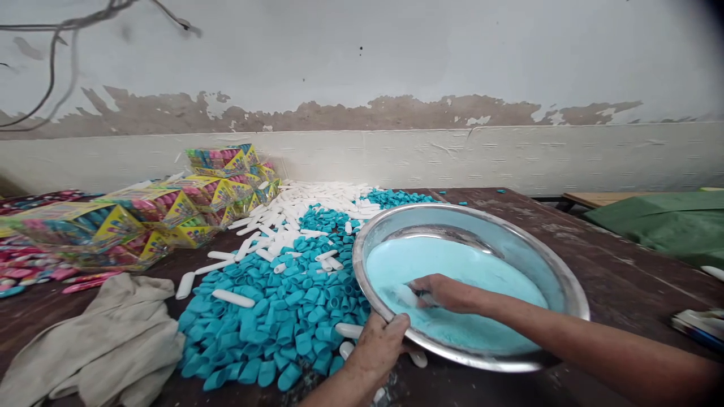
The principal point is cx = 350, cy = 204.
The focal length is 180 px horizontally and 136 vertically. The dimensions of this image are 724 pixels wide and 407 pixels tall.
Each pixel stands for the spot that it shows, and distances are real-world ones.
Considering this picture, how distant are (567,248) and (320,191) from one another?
0.896 m

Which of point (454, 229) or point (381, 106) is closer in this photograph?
point (454, 229)

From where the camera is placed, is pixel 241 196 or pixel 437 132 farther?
pixel 437 132

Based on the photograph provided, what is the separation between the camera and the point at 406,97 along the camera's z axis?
71.3cm

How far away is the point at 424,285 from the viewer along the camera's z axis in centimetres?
30.2

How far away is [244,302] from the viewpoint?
0.340 m

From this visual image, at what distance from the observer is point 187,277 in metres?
0.437

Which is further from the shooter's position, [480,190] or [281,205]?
[480,190]

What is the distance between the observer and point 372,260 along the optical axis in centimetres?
40.2

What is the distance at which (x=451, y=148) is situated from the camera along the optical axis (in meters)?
0.859

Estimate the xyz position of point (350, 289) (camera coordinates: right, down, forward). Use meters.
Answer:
(0.000, 0.230, 0.360)

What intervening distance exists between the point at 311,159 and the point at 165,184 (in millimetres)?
553

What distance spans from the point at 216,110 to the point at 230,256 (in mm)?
777

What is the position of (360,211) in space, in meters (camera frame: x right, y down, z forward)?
(0.042, 0.037, 0.699)

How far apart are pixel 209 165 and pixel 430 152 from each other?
92.8cm

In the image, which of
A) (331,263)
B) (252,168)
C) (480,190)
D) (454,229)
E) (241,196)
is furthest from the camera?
(480,190)

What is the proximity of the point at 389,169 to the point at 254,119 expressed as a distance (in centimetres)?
67.4

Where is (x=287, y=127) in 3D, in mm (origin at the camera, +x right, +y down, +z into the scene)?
(-276, -451, 781)

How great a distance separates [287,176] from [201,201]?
450mm

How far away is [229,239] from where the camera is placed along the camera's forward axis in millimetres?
588

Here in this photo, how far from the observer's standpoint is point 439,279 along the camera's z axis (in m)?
0.291

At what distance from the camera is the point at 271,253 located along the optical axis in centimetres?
45.1

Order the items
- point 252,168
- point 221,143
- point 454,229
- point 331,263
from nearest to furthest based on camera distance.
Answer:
point 331,263 → point 454,229 → point 252,168 → point 221,143
